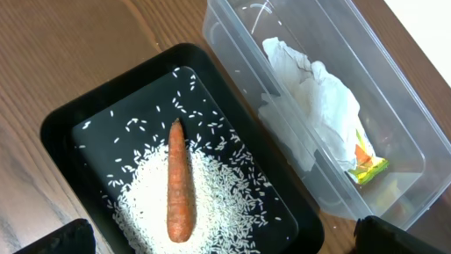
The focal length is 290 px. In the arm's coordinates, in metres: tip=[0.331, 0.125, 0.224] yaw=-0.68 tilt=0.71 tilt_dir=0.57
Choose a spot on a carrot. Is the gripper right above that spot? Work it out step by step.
Carrot: at (179, 199)
Where the gripper would land: (169, 205)
Error right in the image ≈ 0.009 m
Error up in the image ≈ 0.006 m
Image right, in the arm's axes = (cos(yaw), sin(yaw)) = (cos(-0.68), sin(-0.68)) = (0.778, -0.629)
Image up, in the arm's axes = (-sin(yaw), cos(yaw)) = (0.629, 0.778)
Move = error right × image right + error up × image up = 0.009 × (0.778, -0.629) + 0.006 × (0.629, 0.778) = (0.011, -0.001) m
Goal = tip + move = (0.331, 0.125) + (0.011, -0.001) = (0.342, 0.124) m
Distance to move = √(0.011² + (-0.001)²) = 0.011 m
Lined up (within 0.02 m)? 0.011 < 0.02, so yes
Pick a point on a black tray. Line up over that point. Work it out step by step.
Black tray: at (289, 243)
Where the gripper would land: (169, 205)
Error right in the image ≈ 0.144 m
Error up in the image ≈ -0.044 m
Image right, in the arm's axes = (cos(yaw), sin(yaw)) = (cos(-0.68), sin(-0.68)) = (0.778, -0.629)
Image up, in the arm's axes = (-sin(yaw), cos(yaw)) = (0.629, 0.778)
Move = error right × image right + error up × image up = 0.144 × (0.778, -0.629) + (-0.044) × (0.629, 0.778) = (0.084, -0.125) m
Goal = tip + move = (0.331, 0.125) + (0.084, -0.125) = (0.415, 0.000) m
Distance to move = √(0.084² + (-0.125)²) = 0.151 m
Lined up already (within 0.02 m)? 0.151 ≥ 0.02, so no
